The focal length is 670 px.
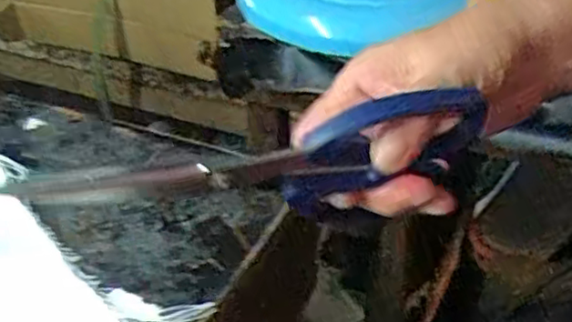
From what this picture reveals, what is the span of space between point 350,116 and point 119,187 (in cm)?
9.1

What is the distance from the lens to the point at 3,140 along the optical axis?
1.313 ft

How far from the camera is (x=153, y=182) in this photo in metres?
0.244

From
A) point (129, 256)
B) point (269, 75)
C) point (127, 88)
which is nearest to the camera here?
point (129, 256)

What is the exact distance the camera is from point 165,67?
3.319 ft

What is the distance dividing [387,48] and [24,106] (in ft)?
0.835

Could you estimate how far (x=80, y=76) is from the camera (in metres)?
1.146

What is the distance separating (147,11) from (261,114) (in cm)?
29.4

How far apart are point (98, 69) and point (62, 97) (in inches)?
5.98

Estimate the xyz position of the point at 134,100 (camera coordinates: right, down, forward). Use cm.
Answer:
(-25.6, -10.2, 111.4)

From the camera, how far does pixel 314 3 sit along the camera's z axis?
65.2 cm

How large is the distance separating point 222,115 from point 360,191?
772 millimetres

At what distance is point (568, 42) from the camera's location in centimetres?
30.6

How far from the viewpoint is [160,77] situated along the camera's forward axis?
1.038 m

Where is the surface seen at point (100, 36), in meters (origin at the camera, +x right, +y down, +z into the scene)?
(-0.294, -0.197, 1.046)

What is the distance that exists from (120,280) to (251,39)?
1.463 feet

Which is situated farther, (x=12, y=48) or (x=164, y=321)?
(x=12, y=48)

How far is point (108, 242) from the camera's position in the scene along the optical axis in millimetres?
322

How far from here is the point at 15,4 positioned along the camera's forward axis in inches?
43.01

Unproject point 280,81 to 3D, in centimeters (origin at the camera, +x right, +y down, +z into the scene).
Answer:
(-0.6, -8.1, 67.6)

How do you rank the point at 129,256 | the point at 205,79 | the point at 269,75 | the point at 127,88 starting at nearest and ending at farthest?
1. the point at 129,256
2. the point at 269,75
3. the point at 205,79
4. the point at 127,88

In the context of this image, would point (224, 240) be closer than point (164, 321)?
No

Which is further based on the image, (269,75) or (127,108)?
(127,108)
